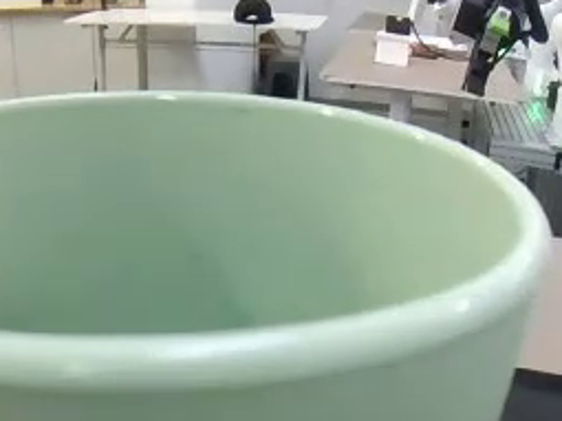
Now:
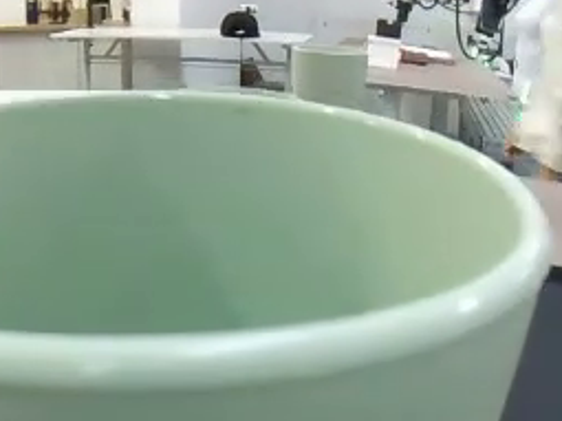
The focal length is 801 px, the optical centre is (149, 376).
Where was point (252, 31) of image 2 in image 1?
[265, 17]
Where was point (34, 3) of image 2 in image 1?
out of view
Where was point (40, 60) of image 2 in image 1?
[56, 43]
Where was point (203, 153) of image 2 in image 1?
moved
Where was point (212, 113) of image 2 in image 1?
moved
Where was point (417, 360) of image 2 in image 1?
on the gripper
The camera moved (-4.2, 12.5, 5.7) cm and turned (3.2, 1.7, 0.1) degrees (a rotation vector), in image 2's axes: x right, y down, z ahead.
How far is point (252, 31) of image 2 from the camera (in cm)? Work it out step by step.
In image 1: (265, 17)
Lens distortion: too large to triangulate
Estimated depth: about 308.4 cm
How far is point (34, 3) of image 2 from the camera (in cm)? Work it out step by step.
In image 1: out of view, so can't triangulate
Estimated depth: about 414.7 cm
